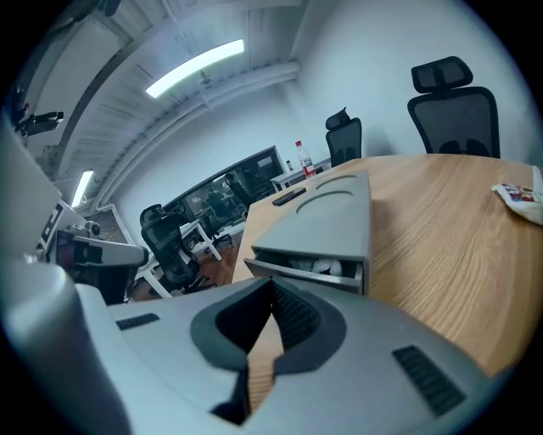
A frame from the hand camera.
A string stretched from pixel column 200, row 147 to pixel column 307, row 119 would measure 2.194 m.
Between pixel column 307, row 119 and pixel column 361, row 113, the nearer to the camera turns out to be pixel column 361, row 113.
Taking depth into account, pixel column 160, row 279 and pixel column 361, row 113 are 2.851 m apart.
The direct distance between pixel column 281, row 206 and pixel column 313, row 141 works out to 2.372 m.
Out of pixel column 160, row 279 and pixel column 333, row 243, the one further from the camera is pixel column 160, row 279.
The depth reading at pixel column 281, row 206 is 0.509 m.
